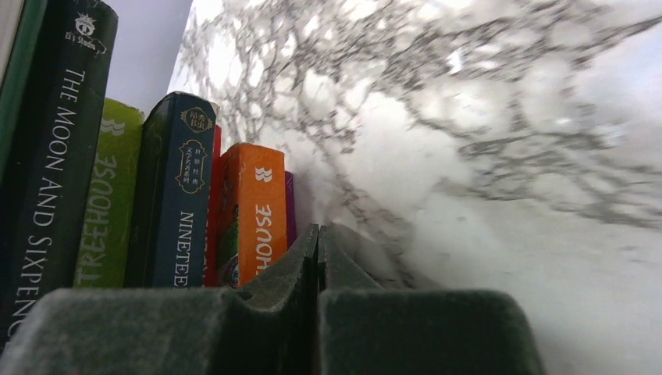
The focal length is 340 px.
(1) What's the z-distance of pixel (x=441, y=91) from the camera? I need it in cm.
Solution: It's roughly 12.1 cm from the lens.
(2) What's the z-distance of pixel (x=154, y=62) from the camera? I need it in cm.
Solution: It's roughly 49.6 cm from the lens.
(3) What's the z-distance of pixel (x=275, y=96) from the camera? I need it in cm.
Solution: It's roughly 22.2 cm from the lens.
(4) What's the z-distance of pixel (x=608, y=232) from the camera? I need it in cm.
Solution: It's roughly 7.9 cm from the lens.
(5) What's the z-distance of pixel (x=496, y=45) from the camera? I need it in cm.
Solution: It's roughly 10.7 cm from the lens.
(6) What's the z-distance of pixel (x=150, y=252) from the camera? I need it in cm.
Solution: It's roughly 12.2 cm from the lens.
